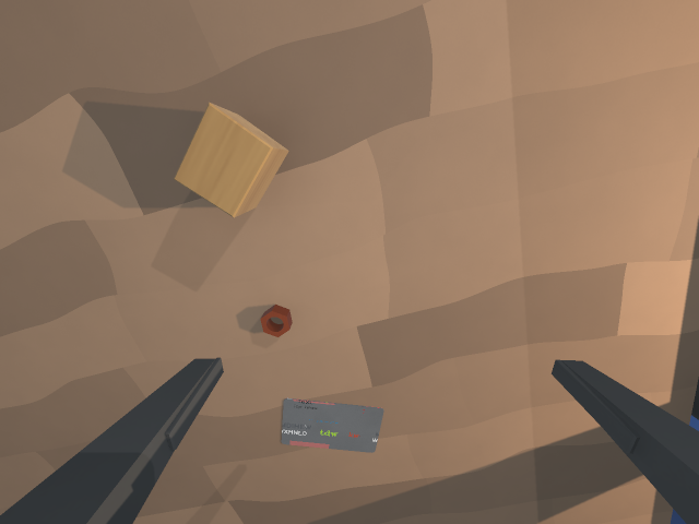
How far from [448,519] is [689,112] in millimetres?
387

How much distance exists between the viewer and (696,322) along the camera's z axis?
0.678 ft

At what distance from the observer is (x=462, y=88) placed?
0.157 meters

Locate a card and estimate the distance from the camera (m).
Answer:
[331,425], 0.244 m

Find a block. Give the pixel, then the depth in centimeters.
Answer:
[229,162], 13.6 centimeters

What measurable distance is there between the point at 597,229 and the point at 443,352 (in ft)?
0.438

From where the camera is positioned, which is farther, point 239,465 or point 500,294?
point 239,465

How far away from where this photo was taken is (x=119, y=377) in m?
0.229

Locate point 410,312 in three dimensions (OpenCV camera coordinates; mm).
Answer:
(45, 38, 206)

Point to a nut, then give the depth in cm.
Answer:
(274, 326), 20.6 cm

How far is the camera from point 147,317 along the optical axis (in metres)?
0.209

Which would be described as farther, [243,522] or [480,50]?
[243,522]

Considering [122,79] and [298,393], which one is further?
[298,393]

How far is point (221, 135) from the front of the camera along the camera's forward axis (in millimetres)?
132

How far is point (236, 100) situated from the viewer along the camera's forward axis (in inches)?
6.31

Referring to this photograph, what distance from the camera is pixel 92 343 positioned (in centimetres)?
21.8

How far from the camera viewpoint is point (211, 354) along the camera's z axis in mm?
220

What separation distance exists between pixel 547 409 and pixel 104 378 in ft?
1.225

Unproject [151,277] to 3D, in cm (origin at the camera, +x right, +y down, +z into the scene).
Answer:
(-14.2, 1.1, 19.9)

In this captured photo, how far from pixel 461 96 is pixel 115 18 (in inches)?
7.57
